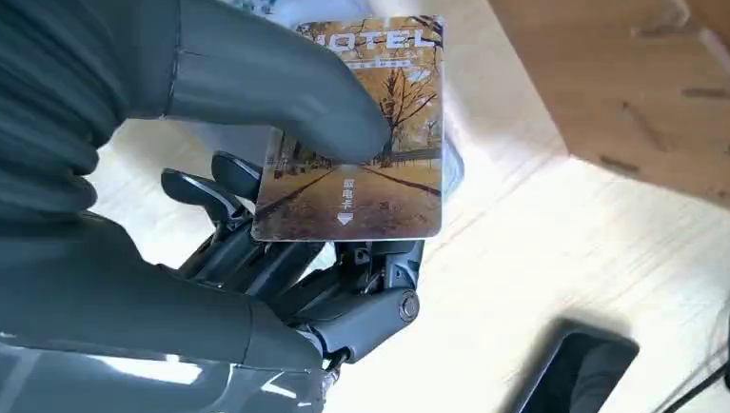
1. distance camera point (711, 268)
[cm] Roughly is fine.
31 cm
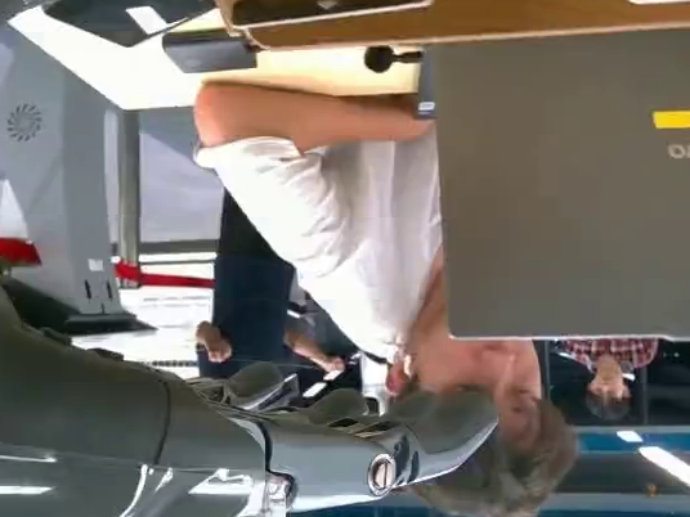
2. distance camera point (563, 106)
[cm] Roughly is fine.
38 cm
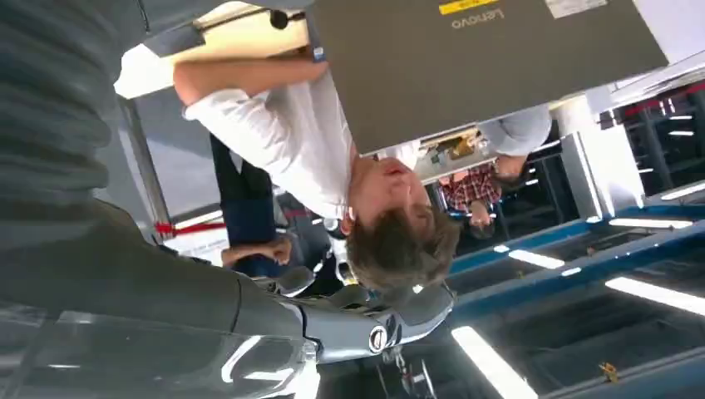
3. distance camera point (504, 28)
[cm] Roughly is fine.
41 cm
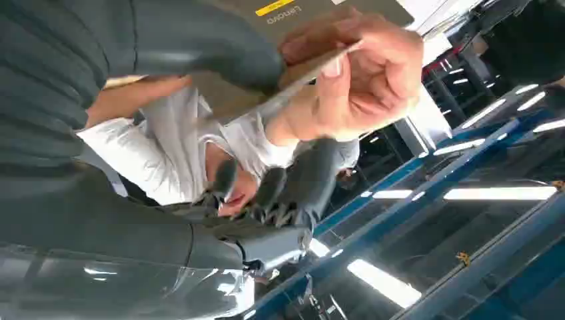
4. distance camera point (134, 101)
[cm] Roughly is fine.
63 cm
